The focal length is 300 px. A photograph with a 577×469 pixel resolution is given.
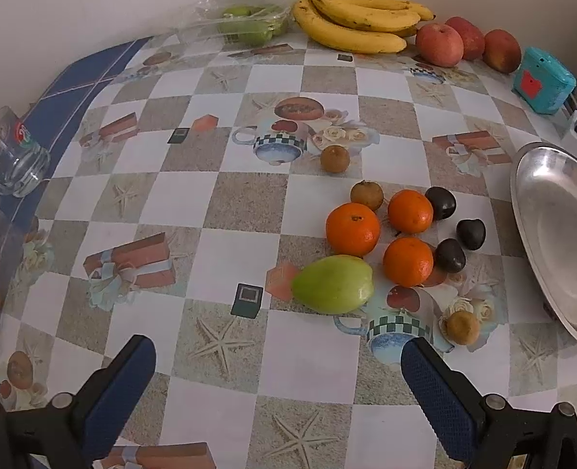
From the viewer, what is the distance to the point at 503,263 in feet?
0.697

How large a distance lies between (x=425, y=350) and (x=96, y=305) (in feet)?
0.828

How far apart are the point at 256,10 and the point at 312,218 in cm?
40.4

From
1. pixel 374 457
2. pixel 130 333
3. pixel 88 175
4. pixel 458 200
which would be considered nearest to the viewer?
pixel 374 457

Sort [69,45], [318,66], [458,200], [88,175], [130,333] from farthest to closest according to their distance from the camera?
[69,45], [318,66], [88,175], [458,200], [130,333]

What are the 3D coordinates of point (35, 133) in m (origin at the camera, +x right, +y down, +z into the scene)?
(-0.444, -0.189, 0.361)

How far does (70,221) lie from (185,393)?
0.742 feet

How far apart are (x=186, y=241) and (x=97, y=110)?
0.946ft

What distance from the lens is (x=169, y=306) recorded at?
214mm

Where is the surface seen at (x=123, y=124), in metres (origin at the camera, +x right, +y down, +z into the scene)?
(-0.211, -0.146, 0.322)

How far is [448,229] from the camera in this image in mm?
231

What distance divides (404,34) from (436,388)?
46.3 centimetres

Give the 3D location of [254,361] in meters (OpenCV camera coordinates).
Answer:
(-0.024, 0.089, 0.193)

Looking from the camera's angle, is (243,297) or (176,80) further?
(176,80)

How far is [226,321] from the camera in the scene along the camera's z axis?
8.14 inches

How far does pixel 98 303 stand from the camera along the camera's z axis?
0.713ft

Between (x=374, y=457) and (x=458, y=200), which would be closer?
(x=374, y=457)

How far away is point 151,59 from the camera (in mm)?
405

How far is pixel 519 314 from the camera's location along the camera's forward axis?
190 millimetres

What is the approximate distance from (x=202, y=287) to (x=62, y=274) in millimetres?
159

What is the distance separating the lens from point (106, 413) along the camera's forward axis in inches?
2.41

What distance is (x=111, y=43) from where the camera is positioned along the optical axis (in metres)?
0.473

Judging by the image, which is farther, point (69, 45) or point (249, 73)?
point (69, 45)
